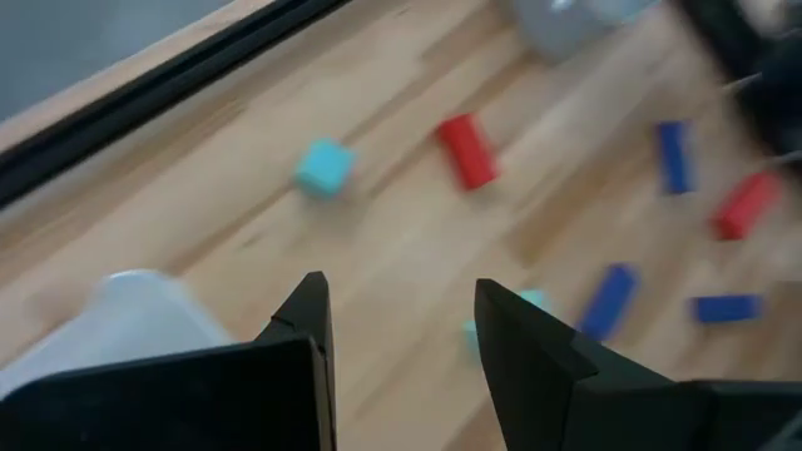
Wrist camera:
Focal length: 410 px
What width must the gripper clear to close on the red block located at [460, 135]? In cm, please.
3 centimeters

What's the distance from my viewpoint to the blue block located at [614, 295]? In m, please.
The depth is 0.36 meters.

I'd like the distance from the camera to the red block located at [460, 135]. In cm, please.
Around 33 centimeters.

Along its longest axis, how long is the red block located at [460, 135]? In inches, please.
Looks like 2 inches.

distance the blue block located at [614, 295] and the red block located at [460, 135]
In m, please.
I get 0.20 meters.

